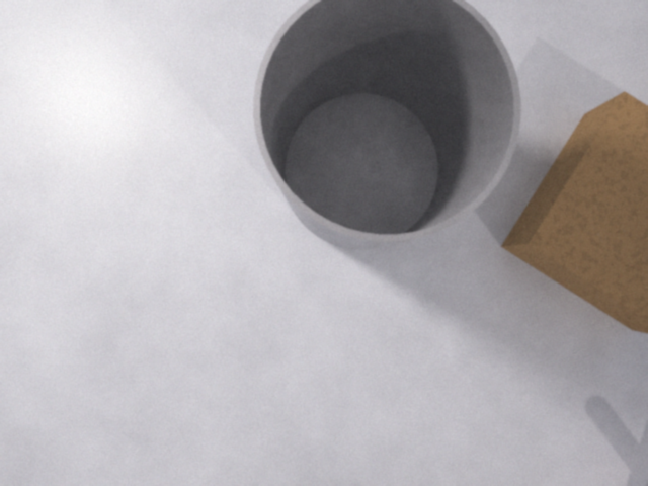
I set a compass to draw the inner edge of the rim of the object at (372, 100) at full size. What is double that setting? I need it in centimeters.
Approx. 9.4 cm
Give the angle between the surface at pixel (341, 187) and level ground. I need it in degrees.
Approx. 0°
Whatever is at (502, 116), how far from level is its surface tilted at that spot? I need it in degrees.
Approx. 90°
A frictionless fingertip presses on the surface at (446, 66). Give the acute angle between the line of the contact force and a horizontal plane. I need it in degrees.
Approx. 0°
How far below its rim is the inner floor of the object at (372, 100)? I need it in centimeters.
Approx. 14.2 cm
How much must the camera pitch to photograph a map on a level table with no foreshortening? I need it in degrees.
Approx. 2°
